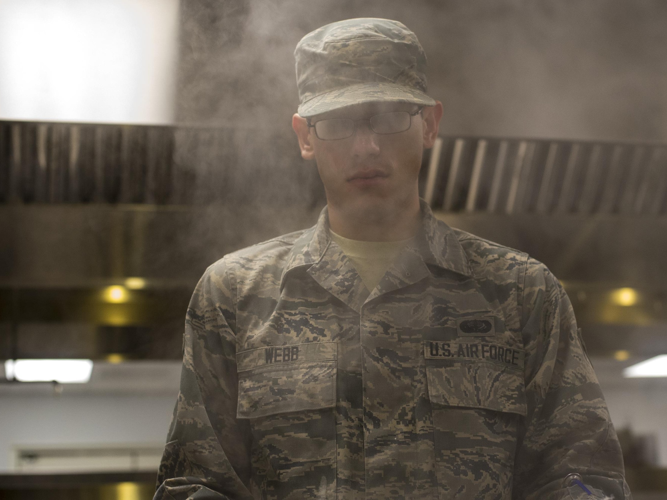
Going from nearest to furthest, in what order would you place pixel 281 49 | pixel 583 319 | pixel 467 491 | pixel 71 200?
pixel 467 491
pixel 281 49
pixel 71 200
pixel 583 319

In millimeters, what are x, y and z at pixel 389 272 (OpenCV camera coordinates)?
(81, 32, 986)

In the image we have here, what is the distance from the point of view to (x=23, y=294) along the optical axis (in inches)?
93.4

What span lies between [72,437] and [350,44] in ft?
15.8

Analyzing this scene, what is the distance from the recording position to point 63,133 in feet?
6.15

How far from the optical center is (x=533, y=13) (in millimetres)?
1378

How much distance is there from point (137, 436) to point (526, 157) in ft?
14.5

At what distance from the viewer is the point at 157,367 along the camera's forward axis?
14.1 feet

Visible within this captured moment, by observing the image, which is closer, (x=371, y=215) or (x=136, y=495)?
(x=371, y=215)

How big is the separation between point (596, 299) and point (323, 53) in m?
1.87

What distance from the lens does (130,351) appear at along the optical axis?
8.59 ft

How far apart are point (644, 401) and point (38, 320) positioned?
4179mm

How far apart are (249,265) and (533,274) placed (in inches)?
16.6

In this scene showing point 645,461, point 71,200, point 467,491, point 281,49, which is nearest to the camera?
point 467,491

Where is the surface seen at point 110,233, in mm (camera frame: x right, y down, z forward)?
(-704, -53, 2154)

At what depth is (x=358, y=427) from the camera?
901mm

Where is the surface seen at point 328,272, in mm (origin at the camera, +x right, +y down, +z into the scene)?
(-7, 33, 995)

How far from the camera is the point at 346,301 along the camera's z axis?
972mm

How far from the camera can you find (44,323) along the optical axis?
250 centimetres

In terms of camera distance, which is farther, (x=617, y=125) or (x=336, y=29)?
(x=617, y=125)

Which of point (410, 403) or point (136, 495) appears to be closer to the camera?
point (410, 403)

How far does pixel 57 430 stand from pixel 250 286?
15.8 ft

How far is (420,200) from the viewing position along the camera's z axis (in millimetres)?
1096
